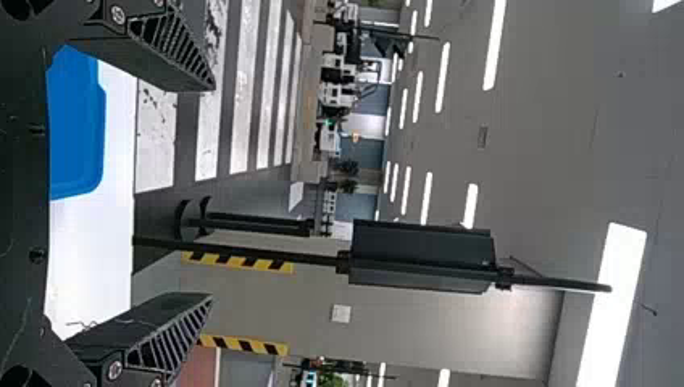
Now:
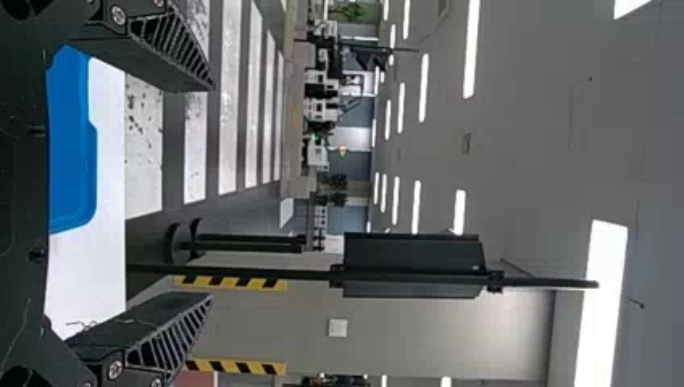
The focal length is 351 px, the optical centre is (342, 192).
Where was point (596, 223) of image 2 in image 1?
[613, 226]
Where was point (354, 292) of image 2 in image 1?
[360, 280]
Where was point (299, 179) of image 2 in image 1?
[310, 164]
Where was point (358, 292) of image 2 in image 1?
[365, 280]
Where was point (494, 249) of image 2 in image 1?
[502, 246]
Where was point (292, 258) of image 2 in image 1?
[299, 242]
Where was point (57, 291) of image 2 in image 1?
[61, 259]
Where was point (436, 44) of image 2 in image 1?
[458, 33]
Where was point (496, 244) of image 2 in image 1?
[505, 241]
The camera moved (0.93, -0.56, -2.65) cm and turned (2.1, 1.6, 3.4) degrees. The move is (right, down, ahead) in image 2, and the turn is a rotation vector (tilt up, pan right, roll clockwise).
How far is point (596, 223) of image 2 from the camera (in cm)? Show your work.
Match in image 1: (613, 226)
Lens distortion: small
Corrected for the turn = (613, 226) rotated by (-2.1, -1.6, -3.4) degrees = (600, 223)
Disparity in x = 600 − 596 = 4 px, too small to triangulate
Estimated depth ≈ 208.2 cm
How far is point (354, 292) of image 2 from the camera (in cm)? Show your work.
Match in image 1: (360, 280)
Lens distortion: small
Corrected for the turn = (360, 280) rotated by (-2.1, -1.6, -3.4) degrees = (356, 293)
Disparity in x = 356 − 354 = 2 px, too small to triangulate
Estimated depth ≈ 179.1 cm
